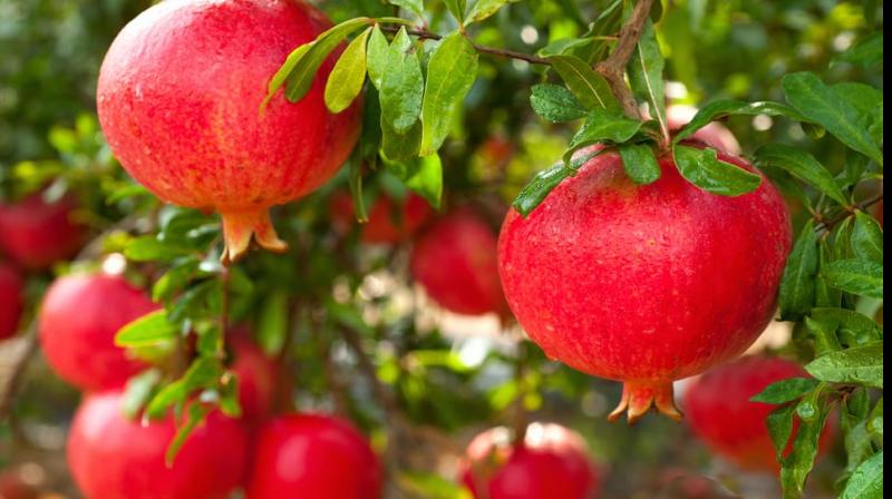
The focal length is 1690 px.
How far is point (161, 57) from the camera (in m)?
0.537
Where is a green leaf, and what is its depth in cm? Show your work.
Pixel: (733, 110)
Opposite edges: (676, 134), (802, 114)
Size in the image = √((802 − 676)² + (134 − 114)²) = 128 px
Actual size ≈ 3.9 cm
Distance = focal length × actual size / size in the image = 1690 × 3.9 / 128 = 51.5 cm
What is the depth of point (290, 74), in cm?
53.4
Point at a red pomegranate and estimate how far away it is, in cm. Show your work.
Pixel: (643, 276)
Opposite edges: (503, 283), (782, 267)
Size in the image = √((782 − 503)² + (283 − 267)²) = 279 px
Actual size ≈ 8.4 cm
Distance = focal length × actual size / size in the image = 1690 × 8.4 / 279 = 50.9 cm
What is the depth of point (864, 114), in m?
0.533
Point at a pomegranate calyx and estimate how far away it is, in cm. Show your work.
Pixel: (646, 400)
Opposite edges: (608, 416), (674, 397)
Size in the image = √((674 − 608)² + (416 − 397)²) = 69 px
Actual size ≈ 2.2 cm
Distance = focal length × actual size / size in the image = 1690 × 2.2 / 69 = 53.9 cm
